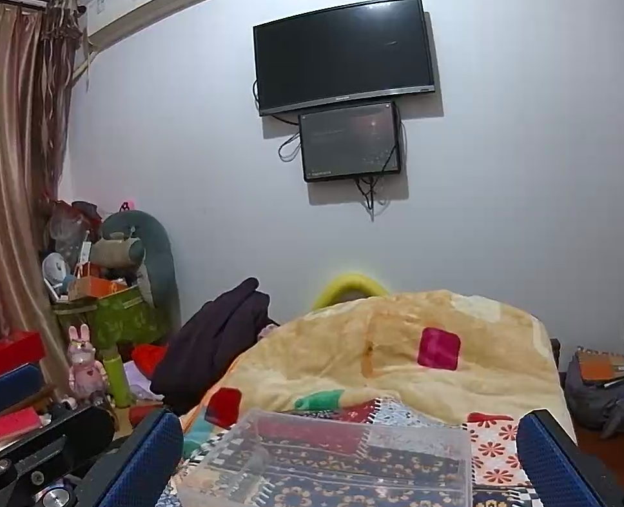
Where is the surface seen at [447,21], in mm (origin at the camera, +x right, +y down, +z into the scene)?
(523, -978, 1379)

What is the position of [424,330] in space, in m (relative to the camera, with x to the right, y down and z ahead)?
(0.234, 0.159, 0.799)

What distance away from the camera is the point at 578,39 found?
1207 mm

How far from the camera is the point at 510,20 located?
1292 mm

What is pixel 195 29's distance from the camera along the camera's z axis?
173.0 cm

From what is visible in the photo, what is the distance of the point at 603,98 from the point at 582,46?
23.8 centimetres

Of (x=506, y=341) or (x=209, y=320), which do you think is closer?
(x=506, y=341)

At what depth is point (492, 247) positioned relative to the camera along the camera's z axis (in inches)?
58.10

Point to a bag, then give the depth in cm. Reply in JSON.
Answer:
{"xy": [617, 393], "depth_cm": 101.6}

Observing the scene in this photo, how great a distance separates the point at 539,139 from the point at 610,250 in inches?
21.62

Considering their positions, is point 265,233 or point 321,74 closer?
point 321,74

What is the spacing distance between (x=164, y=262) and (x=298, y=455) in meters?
1.598

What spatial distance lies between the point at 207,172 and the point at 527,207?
1.410m

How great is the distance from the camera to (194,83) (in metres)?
1.771

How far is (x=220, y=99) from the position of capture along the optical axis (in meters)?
1.741

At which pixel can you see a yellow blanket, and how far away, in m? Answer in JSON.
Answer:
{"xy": [398, 347], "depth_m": 0.789}

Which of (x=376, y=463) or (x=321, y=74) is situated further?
(x=321, y=74)

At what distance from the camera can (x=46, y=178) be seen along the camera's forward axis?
6.210ft

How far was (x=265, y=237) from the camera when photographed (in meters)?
1.778

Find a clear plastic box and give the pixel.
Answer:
(341, 482)
